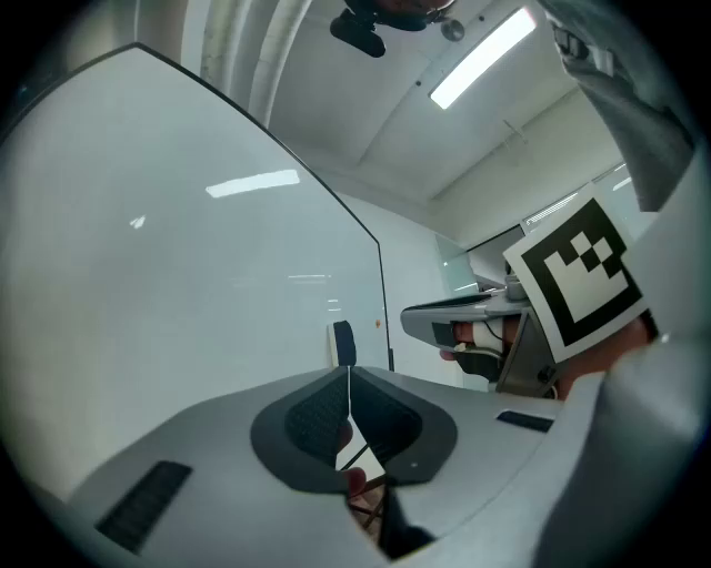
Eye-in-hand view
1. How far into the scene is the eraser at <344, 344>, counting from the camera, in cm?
40.9 cm
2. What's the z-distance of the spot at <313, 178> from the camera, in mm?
501 mm
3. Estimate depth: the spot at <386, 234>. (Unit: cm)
170.3 cm
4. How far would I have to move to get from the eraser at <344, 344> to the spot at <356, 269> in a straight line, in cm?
31.0 cm
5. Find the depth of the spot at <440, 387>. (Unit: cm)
7.0 cm
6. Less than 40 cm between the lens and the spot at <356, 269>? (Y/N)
N
